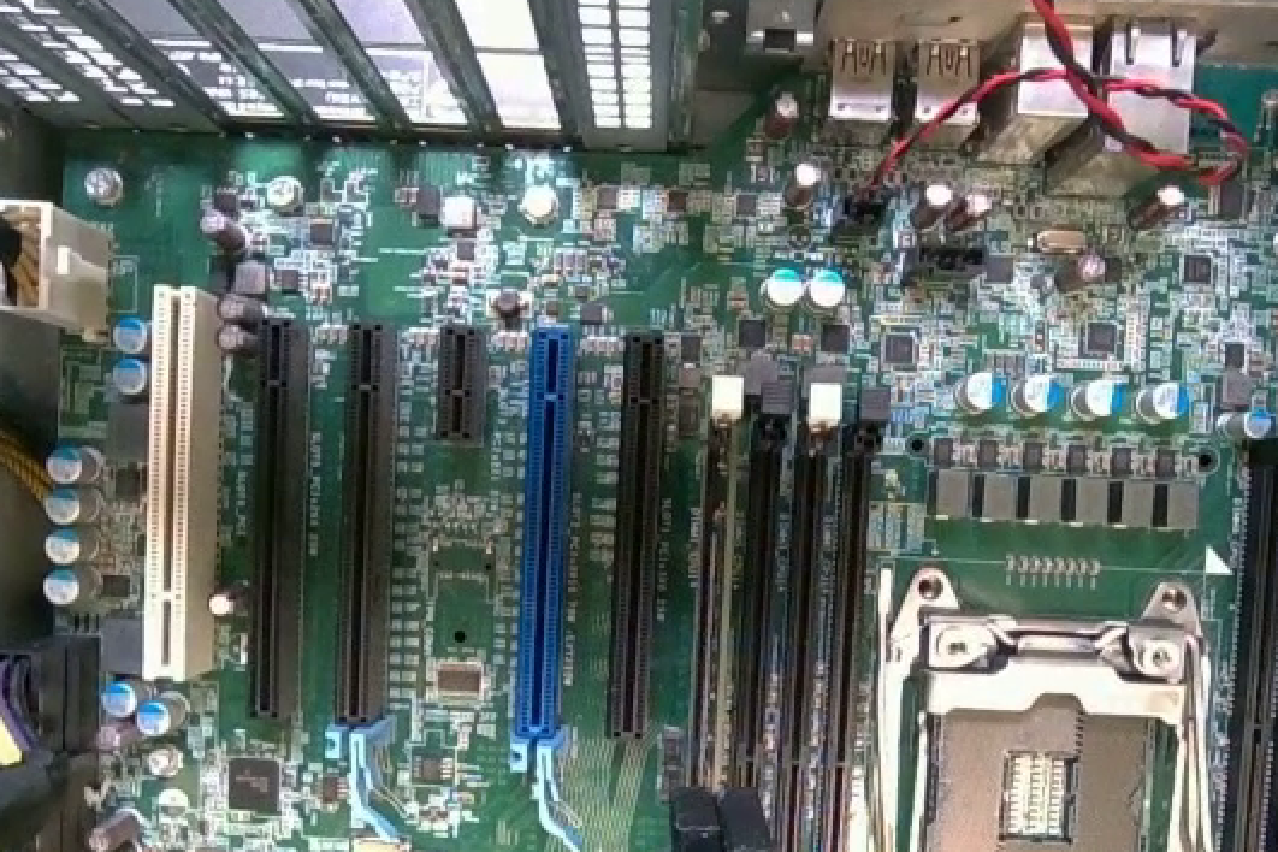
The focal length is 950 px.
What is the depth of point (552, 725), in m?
0.21
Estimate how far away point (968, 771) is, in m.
0.21
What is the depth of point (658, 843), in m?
0.22
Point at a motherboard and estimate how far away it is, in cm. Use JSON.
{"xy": [605, 482], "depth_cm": 21.6}
